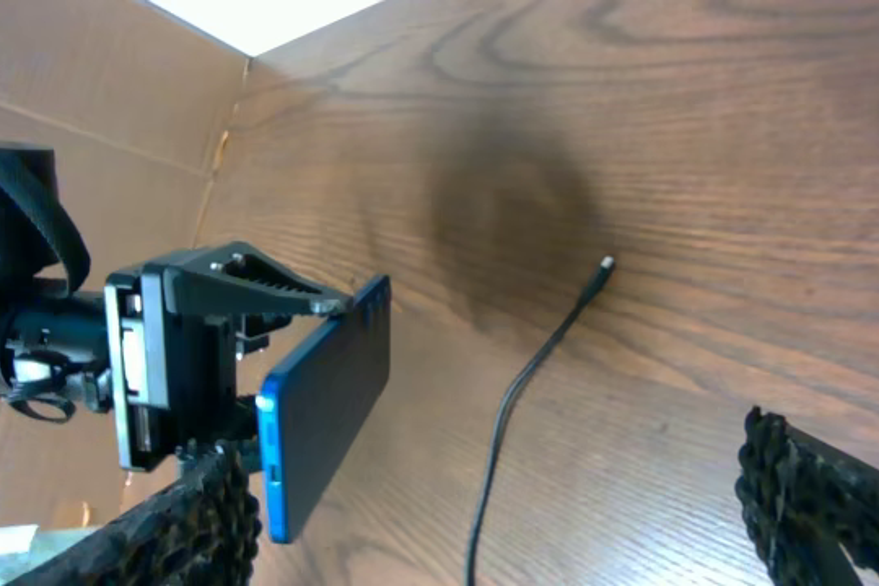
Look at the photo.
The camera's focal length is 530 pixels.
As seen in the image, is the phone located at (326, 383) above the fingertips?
Yes.
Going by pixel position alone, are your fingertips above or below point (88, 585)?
In the image, the fingertips are above point (88, 585).
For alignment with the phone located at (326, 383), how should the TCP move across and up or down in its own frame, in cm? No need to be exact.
It's 7 cm left and 6 cm down in the gripper's frame.
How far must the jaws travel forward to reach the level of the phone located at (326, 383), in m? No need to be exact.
Something like 0.12 m.
